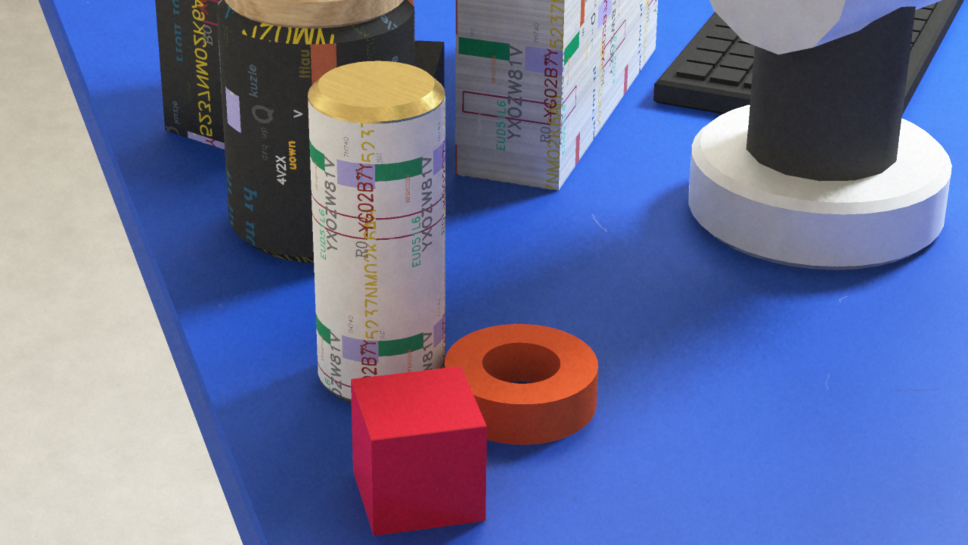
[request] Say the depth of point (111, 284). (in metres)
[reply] 2.67 meters
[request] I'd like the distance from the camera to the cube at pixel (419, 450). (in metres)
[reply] 0.71 meters
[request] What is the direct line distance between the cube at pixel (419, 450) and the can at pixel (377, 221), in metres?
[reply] 0.10 meters
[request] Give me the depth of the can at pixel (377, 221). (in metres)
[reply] 0.75 meters
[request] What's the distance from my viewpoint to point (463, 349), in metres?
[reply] 0.80 meters
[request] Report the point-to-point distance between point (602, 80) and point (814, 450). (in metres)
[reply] 0.31 meters
